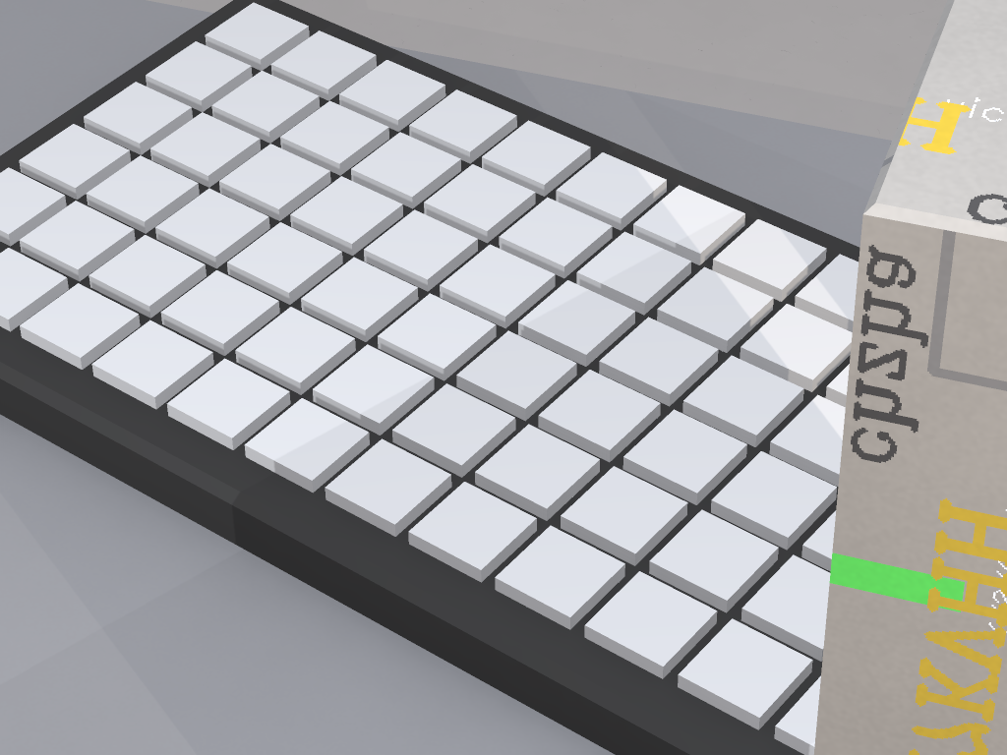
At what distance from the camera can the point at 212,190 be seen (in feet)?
1.817

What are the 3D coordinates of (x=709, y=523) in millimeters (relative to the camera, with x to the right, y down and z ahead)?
(36, 25, 478)

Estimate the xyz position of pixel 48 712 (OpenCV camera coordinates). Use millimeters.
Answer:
(-78, 57, 470)

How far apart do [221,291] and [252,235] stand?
2.0 centimetres

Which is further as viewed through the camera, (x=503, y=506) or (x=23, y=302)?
(x=23, y=302)

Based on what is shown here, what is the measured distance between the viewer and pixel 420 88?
0.580 m

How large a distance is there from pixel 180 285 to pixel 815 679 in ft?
0.505

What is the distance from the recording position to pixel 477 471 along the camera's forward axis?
48.9cm

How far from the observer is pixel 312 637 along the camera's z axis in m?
0.482

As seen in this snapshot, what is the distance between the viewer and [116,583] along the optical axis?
493 millimetres

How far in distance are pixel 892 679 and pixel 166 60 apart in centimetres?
36.7

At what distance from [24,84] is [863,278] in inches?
16.23

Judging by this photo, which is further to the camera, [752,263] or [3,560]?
[752,263]

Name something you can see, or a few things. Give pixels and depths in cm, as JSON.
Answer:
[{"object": "keyboard", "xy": [448, 371], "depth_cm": 51.3}]

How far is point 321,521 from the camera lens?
48.4cm

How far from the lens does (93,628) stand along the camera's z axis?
1.590ft

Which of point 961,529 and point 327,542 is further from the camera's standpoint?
point 327,542

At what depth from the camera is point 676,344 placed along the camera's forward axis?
515 mm
